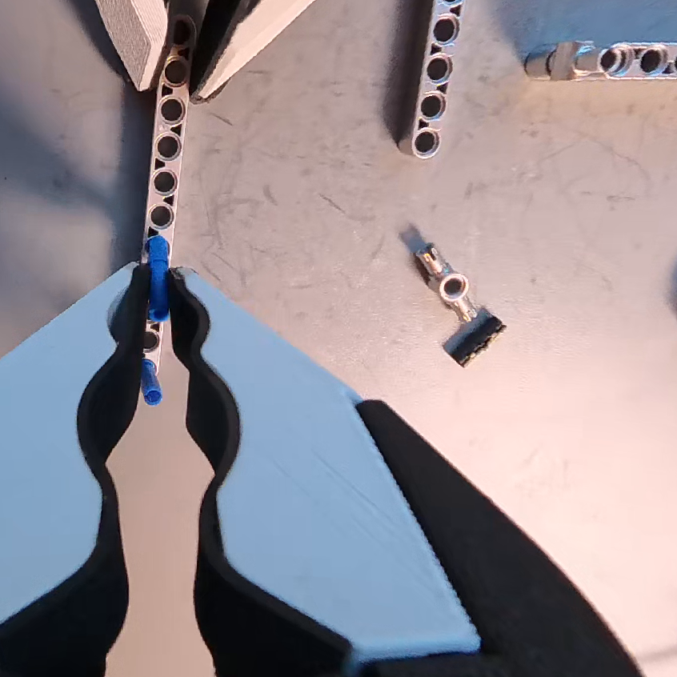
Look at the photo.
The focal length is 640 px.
Which lies at the greater depth: point (625,662) or the small blue pin seen at (155,282)? That would be the small blue pin seen at (155,282).
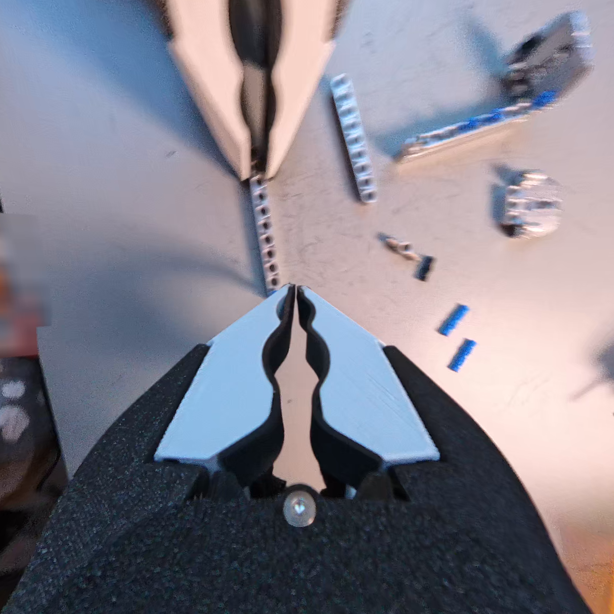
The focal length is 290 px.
Which lies at the greater depth: point (60,127) or point (525,26)? That would be point (525,26).
